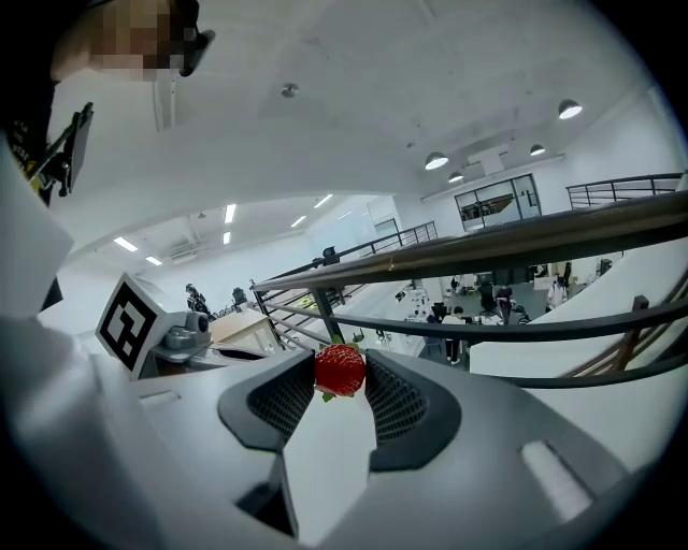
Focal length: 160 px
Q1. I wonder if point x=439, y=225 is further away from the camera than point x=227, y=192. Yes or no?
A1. yes

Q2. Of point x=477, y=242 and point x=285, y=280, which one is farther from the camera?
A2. point x=285, y=280

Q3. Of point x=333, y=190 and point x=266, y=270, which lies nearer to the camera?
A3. point x=333, y=190

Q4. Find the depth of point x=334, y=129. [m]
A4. 2.71 m

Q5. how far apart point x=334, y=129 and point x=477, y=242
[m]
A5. 3.82 m

